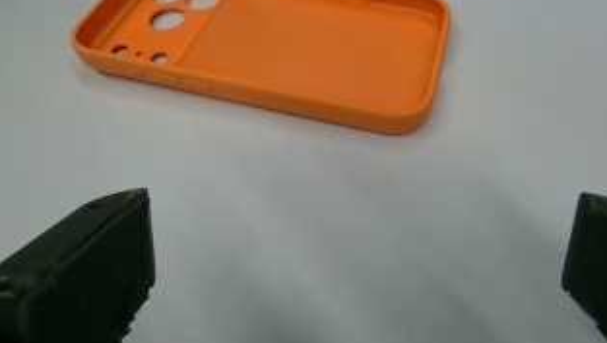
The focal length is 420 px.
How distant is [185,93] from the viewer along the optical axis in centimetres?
17.4

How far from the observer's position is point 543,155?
14.1 centimetres

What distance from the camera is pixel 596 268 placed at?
7.7 centimetres

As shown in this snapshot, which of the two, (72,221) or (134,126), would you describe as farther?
(134,126)

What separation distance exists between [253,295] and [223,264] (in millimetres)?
14

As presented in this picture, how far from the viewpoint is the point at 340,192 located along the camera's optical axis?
14.1 centimetres

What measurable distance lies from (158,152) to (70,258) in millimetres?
102

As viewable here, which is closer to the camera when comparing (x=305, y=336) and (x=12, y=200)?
(x=305, y=336)

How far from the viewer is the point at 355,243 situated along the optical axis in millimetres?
130

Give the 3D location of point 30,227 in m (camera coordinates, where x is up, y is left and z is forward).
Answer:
(-0.019, 0.093, 0.145)

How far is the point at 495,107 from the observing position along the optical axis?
0.509 ft

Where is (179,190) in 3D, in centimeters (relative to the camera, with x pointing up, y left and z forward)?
(-0.7, 4.3, 14.8)

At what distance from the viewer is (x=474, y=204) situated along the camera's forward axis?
0.13m

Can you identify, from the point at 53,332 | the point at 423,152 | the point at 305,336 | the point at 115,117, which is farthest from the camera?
the point at 115,117

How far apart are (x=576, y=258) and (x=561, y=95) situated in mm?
97

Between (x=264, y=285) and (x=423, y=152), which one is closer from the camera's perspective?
(x=264, y=285)

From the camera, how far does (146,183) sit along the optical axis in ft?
0.50

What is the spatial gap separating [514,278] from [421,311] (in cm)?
2.9

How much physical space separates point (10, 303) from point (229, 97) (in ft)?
0.41

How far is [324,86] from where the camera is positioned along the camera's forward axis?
0.547ft

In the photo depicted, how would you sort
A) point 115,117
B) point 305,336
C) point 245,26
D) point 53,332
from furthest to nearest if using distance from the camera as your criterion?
point 245,26, point 115,117, point 305,336, point 53,332

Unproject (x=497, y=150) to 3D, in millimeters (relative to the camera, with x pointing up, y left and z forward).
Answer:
(7, -68, 145)
